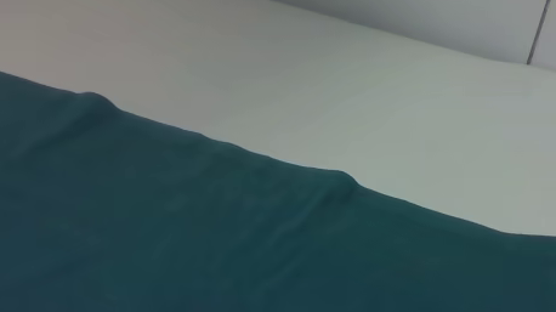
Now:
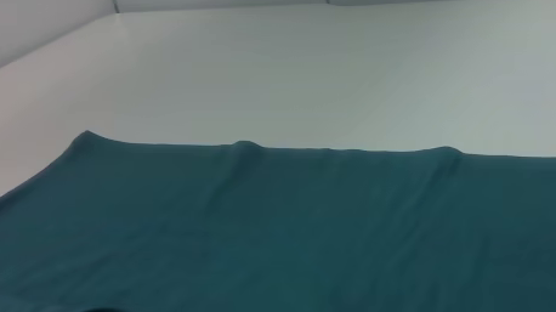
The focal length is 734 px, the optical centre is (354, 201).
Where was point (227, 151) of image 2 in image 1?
[71, 99]
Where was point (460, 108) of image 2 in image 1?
[359, 136]
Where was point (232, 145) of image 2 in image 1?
[79, 94]
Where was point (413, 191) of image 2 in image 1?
[296, 212]
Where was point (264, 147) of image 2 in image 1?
[119, 109]
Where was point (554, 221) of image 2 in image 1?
[455, 292]
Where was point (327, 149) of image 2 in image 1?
[199, 135]
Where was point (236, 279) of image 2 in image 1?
[43, 264]
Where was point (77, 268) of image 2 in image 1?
out of view
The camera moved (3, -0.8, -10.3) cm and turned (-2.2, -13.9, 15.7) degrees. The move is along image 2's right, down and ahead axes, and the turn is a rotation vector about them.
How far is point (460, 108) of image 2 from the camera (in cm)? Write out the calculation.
Match in image 1: (359, 136)
Lens distortion: small
Corrected for the turn = (359, 136) rotated by (2.2, 13.9, -15.7) degrees = (516, 82)
Disparity in x = 516 - 460 = 56 px
Pixels from centre = 516 - 354 = 162 px
Depth = (focal length * move right - pixels from centre * move ahead) / disparity = (734 * 3 - 162 * (-10.3)) / 56 = (2202 - (-1668.6)) / 56 = 3870.6 / 56 = 69.1 cm
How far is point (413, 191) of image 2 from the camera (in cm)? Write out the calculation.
Match in image 1: (296, 212)
Lens distortion: small
Corrected for the turn = (296, 212) rotated by (2.2, 13.9, -15.7) degrees = (474, 175)
Disparity in x = 474 - 413 = 61 px
Pixels from centre = 474 - 354 = 120 px
Depth = (focal length * move right - pixels from centre * move ahead) / disparity = (734 * 3 - 120 * (-10.3)) / 61 = (2202 - (-1236)) / 61 = 3438 / 61 = 56.4 cm
